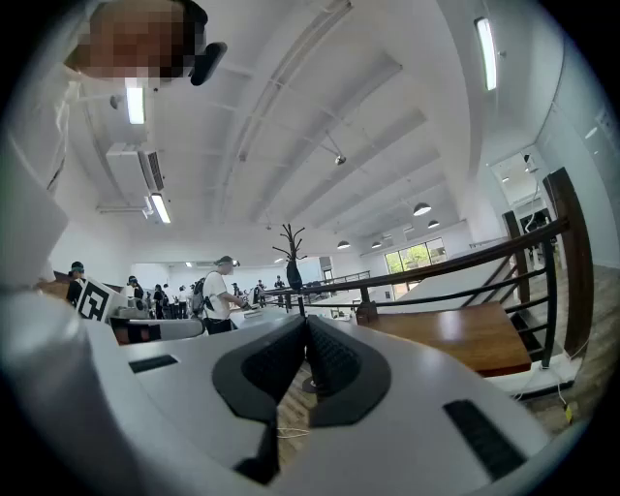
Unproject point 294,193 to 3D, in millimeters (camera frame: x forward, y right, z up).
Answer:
(4321, -520, 1584)

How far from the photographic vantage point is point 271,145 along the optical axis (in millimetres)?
2535

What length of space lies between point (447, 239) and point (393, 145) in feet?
16.535

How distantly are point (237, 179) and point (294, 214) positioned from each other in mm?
2539

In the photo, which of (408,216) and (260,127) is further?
(408,216)

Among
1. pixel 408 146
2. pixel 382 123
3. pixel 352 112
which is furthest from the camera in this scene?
pixel 408 146

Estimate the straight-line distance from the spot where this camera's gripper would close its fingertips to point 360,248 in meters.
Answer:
7.258

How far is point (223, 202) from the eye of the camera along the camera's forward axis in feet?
11.670

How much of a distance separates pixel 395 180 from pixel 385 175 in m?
0.455

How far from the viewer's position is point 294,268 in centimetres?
139.5

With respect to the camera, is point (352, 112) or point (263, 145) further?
point (263, 145)

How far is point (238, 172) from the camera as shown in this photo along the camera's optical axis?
2.724m

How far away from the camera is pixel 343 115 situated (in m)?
1.966

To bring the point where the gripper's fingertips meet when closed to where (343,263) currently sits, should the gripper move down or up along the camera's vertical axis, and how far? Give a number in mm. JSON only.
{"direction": "down", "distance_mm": 731}

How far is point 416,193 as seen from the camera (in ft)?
15.075

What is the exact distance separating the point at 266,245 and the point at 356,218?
3.967m

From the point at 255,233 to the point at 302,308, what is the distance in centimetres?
462.9

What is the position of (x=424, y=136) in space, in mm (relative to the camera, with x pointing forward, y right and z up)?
(2451, 2697, 2581)

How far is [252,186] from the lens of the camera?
3573 millimetres

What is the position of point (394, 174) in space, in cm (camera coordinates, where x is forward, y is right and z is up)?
(382.4, 253.4, 212.0)

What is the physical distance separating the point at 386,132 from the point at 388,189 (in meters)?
2.236

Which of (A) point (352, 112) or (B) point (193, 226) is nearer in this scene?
(A) point (352, 112)

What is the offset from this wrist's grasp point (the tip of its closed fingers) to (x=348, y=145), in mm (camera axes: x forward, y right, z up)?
(2759, 844, 2280)

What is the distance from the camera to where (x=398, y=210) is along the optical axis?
5532 millimetres

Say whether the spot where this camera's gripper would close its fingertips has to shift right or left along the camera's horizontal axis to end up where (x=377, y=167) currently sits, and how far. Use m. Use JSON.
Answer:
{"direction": "right", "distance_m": 1.831}

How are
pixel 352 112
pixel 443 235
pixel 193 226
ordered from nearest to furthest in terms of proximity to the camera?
pixel 352 112 → pixel 193 226 → pixel 443 235

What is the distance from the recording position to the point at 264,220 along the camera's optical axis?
17.771 ft
